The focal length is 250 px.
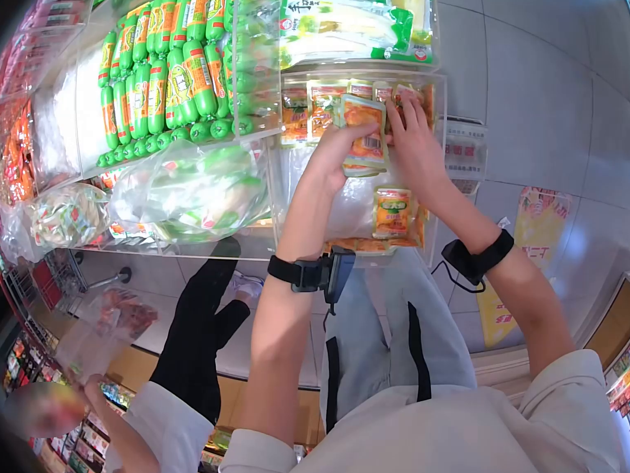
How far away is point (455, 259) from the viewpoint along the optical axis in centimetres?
29.4

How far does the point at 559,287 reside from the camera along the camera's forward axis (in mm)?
1163

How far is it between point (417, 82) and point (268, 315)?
397 millimetres

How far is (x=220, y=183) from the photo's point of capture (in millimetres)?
307

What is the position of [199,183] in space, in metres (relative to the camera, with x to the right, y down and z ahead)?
(-0.152, -0.068, 0.301)

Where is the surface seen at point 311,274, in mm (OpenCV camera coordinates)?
(-4, 42, 276)

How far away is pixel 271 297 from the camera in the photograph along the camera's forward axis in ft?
0.899

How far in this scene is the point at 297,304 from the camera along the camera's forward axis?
27.1 cm

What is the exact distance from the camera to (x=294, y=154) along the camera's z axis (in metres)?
0.401

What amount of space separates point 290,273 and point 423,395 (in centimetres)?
29.4

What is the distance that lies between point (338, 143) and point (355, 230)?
20.1 cm

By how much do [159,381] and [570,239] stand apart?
2238 mm

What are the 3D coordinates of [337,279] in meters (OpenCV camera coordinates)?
(0.027, 0.053, 0.309)

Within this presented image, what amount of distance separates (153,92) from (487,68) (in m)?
1.205

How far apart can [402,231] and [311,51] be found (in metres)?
0.336

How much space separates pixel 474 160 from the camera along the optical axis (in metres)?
0.831

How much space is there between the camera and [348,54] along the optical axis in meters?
0.266

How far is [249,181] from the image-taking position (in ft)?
1.106
